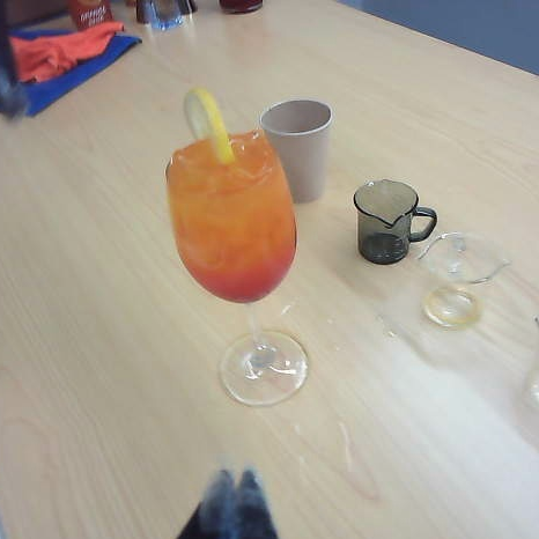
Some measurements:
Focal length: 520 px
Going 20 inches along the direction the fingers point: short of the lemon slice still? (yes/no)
No.
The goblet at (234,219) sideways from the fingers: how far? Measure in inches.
left by 1
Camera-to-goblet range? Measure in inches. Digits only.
11
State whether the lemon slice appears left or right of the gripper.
left
